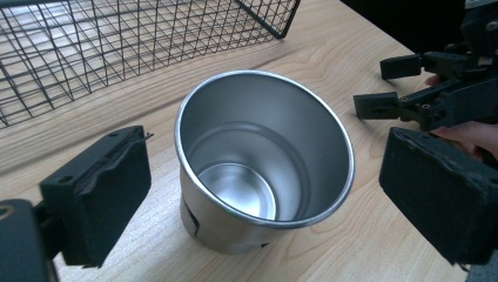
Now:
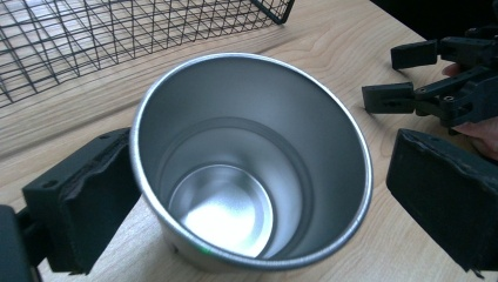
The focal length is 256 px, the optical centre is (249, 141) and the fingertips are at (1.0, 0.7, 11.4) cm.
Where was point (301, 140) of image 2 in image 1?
[300, 141]
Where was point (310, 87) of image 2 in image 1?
[307, 97]
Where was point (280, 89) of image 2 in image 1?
[282, 99]
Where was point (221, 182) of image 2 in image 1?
[230, 178]
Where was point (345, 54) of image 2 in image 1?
[339, 66]
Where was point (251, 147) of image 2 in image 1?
[257, 147]
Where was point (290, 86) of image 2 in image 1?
[291, 96]
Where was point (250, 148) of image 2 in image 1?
[256, 148]
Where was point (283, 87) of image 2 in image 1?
[285, 97]
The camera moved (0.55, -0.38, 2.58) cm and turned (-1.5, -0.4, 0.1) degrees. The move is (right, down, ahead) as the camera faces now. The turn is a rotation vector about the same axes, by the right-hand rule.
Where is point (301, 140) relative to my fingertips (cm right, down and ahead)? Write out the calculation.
Same point in image 1: (300, 141)
Lens distortion: small
With the camera's turn undone = (300, 141) rotated by (1.5, 0.4, -0.1) degrees = (302, 134)
Disparity in y = 134 - 140 = -6 px, too small to triangulate
Depth ~ 12.3 cm
Right of the camera = (x - centre x) * depth / focal length = (301 - 249) * 12.3 / 256 = 2.5 cm
Down from the camera = (y - centre y) * depth / focal length = (140 - 141) * 12.3 / 256 = 0.0 cm
From the fingertips = (right, down, depth) - fingertips = (2.5, 0.0, 12.3) - (1.0, 0.7, 11.4) = (1.5, -0.7, 0.9) cm
Would the fingertips close on that exact spot? maybe
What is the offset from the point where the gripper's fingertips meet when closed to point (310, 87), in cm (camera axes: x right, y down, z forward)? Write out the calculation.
Same point in image 1: (307, 97)
Lens distortion: small
With the camera's turn undone = (307, 97) rotated by (1.5, 0.4, -0.1) degrees = (309, 90)
Disparity in y = 90 - 87 = 3 px, too small to triangulate
Depth ~ 10.8 cm
Right of the camera = (x - centre x) * depth / focal length = (310 - 249) * 10.8 / 256 = 2.6 cm
Down from the camera = (y - centre y) * depth / focal length = (87 - 141) * 10.8 / 256 = -2.3 cm
From the fingertips = (right, down, depth) - fingertips = (2.6, -2.3, 10.8) - (1.0, 0.7, 11.4) = (1.6, -3.0, -0.6) cm
Would the fingertips close on that exact spot? no
